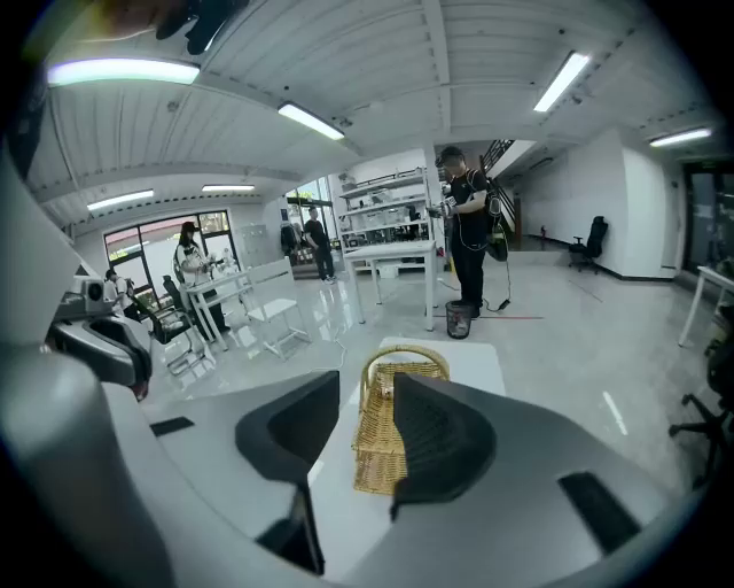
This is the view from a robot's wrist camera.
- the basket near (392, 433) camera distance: 0.8ft.
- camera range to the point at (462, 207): 4.0ft.
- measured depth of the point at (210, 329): 6.4ft.
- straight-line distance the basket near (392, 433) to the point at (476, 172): 5.8ft.
